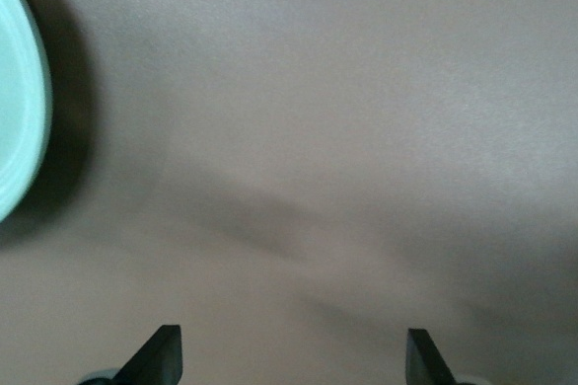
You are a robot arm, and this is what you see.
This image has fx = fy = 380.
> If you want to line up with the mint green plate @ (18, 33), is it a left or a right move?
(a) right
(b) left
b
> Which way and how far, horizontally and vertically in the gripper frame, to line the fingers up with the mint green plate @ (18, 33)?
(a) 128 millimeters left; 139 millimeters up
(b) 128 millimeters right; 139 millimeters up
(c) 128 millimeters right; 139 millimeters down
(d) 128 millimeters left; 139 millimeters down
a
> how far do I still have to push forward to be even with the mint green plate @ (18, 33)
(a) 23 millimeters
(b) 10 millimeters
a
